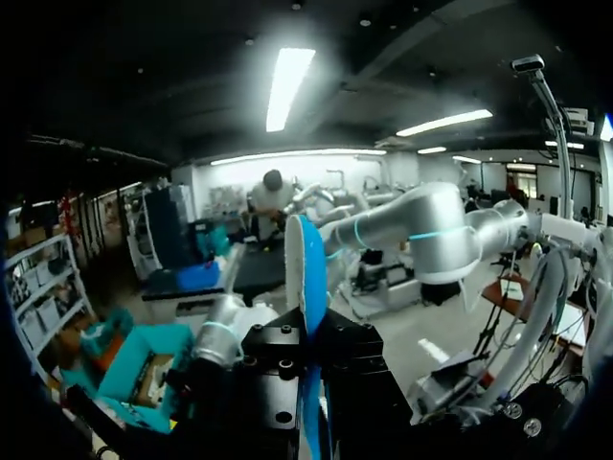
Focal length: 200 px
Q: How far off is the spot at x=389, y=94 from whoever took this picture? Spell it out.
A: Nine feet
Q: Please give distance of the insole @ x=308, y=288 from the spot at x=382, y=178. Spell it out.
A: Eighteen feet
Q: Tell me the distance from the viewpoint to the spot at x=382, y=178. Spell it out.
A: Seventeen feet
Q: Estimate the camera's range to the spot at x=198, y=116. Spell it out.
A: Ten feet
Q: Is the spot at x=385, y=90 more in the foreground than the insole @ x=308, y=288? (yes/no)
A: No
Q: the depth at the spot at x=332, y=153? Spell it out.
A: Sixteen feet
Q: Is the spot at x=371, y=125 in excess of 20 feet from the lens? (yes/no)
A: No
